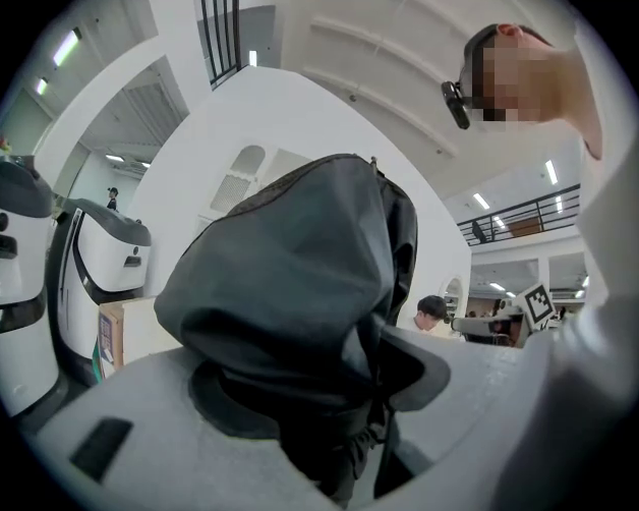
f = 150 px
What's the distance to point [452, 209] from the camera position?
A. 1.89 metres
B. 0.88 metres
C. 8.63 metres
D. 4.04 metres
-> D.
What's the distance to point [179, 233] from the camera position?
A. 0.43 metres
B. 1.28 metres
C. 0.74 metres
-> C.
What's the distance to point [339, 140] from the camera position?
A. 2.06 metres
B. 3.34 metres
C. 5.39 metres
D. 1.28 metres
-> D.
